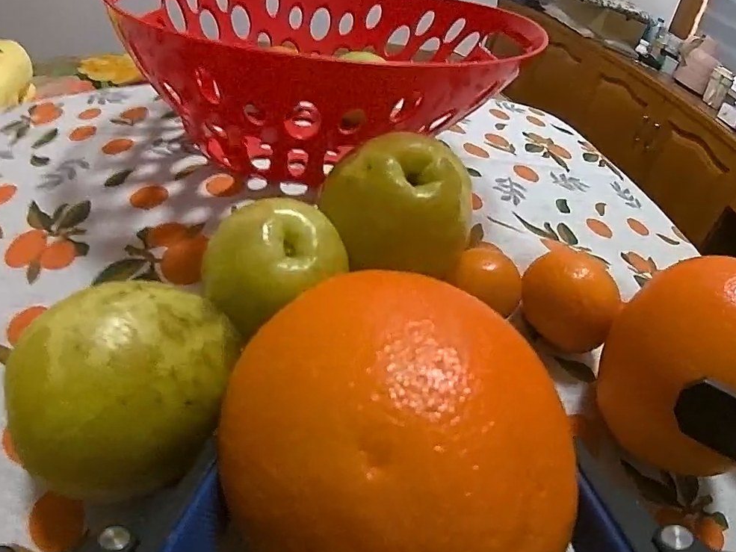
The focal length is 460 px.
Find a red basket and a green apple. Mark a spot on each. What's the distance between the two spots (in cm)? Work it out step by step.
Red basket: at (279, 116), depth: about 16.4 cm
Green apple: at (399, 196), depth: about 14.4 cm
Gap across the image: about 6.2 cm
Depth gap = 16.4 - 14.4 = 2.0 cm
Straight-line distance = sqrt(gap across the image^2 + depth gap^2) = sqrt(6.2^2 + 2.0^2) = 6.5 cm
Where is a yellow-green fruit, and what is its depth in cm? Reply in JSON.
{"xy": [116, 379], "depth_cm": 8.3}
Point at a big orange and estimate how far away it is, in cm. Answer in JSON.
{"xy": [399, 463], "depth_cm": 6.9}
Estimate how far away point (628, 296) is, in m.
0.237
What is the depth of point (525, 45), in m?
0.226
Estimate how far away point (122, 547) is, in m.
0.064
